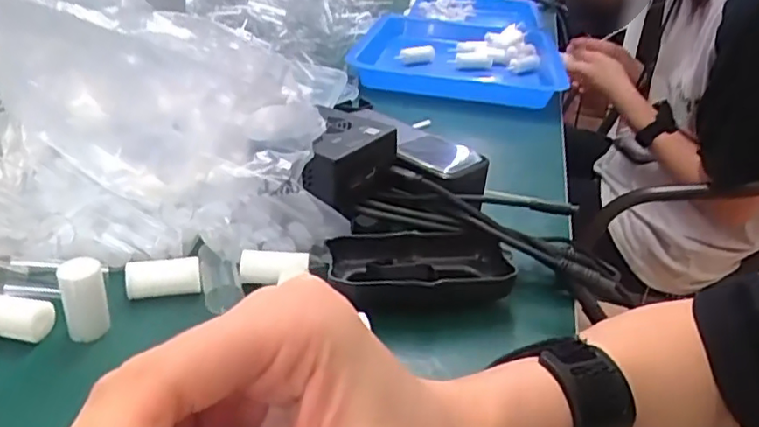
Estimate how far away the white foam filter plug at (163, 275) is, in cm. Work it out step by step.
Endpoints: (124, 281), (200, 274)
Physical size ≈ 4.4 cm
Size in pixels = sqrt((200 - 124)^2 + (281 - 274)^2) = 76 px
Focal length ≈ 610 px
Distance = focal length * physical size / size in pixels = 610 * 4.4 / 76 = 35.3 cm
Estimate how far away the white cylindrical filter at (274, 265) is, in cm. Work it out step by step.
Endpoints: (239, 266), (307, 269)
Physical size ≈ 4.1 cm
Size in pixels = sqrt((307 - 239)^2 + (269 - 266)^2) = 68 px
Distance = focal length * physical size / size in pixels = 610 * 4.1 / 68 = 36.8 cm
